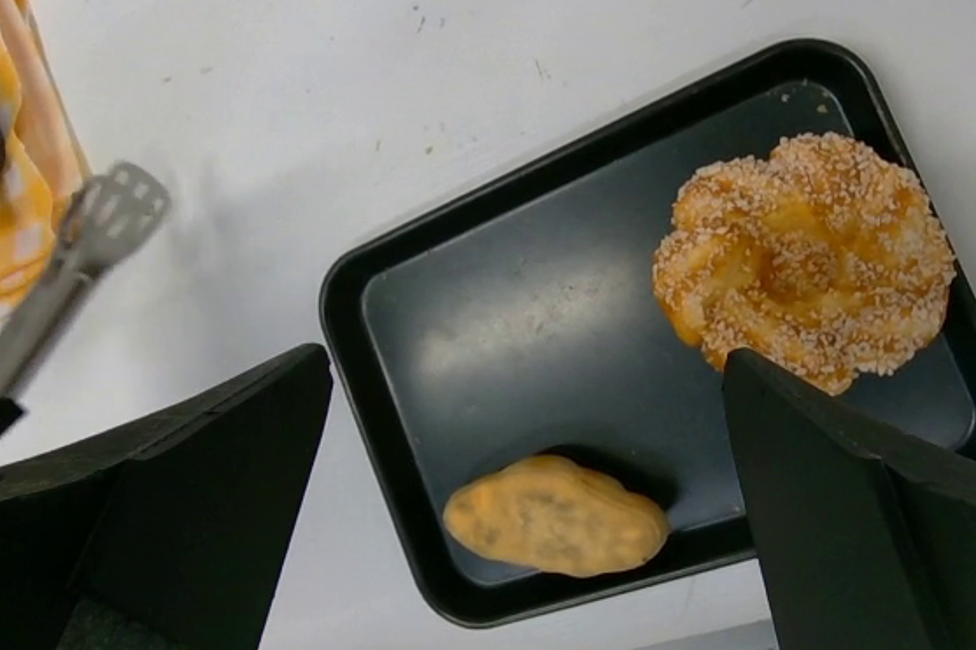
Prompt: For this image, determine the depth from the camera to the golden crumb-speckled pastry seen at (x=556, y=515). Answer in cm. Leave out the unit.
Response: 36.8

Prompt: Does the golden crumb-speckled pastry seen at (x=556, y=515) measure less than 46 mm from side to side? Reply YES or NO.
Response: NO

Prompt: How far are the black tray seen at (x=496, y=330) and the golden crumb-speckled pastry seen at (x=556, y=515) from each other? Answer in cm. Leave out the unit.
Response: 11.3

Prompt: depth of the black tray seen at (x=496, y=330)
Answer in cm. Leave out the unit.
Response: 41.6

